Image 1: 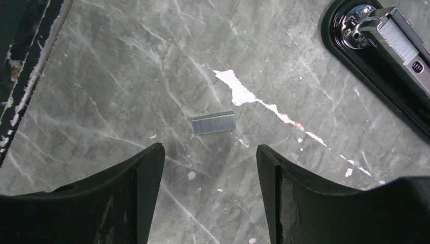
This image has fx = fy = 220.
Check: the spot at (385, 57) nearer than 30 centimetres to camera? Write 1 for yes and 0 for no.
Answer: 1
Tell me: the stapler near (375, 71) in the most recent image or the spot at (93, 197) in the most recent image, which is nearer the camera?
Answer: spot at (93, 197) in the most recent image
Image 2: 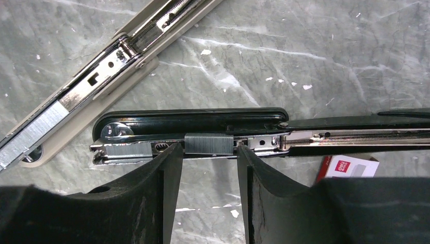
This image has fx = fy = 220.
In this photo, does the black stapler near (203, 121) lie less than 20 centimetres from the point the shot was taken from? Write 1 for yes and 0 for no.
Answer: 1
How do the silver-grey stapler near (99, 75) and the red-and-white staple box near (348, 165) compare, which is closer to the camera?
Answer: silver-grey stapler
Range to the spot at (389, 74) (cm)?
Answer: 16.7
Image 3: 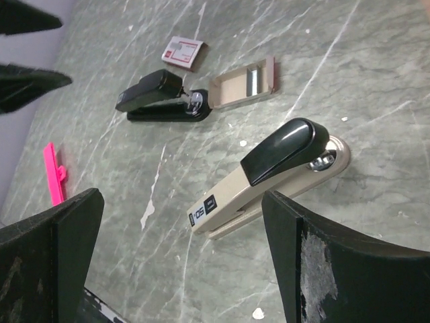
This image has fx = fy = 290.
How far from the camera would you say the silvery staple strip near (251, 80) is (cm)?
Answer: 32.2
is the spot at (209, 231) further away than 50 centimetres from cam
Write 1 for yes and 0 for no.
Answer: 0
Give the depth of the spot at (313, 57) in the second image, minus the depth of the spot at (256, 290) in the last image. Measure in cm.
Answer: -9.2
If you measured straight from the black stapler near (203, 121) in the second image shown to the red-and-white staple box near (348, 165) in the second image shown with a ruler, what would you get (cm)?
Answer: 12.3
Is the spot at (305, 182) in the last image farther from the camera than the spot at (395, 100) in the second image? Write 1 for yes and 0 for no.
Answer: 1
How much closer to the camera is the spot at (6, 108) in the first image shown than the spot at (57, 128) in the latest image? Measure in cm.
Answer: 42.5
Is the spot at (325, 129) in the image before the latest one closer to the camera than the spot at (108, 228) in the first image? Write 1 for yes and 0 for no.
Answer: 0
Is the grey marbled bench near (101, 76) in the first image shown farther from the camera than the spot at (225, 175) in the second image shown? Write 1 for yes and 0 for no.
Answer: 0
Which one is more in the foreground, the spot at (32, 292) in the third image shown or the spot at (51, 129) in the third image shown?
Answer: spot at (32, 292) in the third image shown
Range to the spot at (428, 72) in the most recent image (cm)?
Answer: 23.1
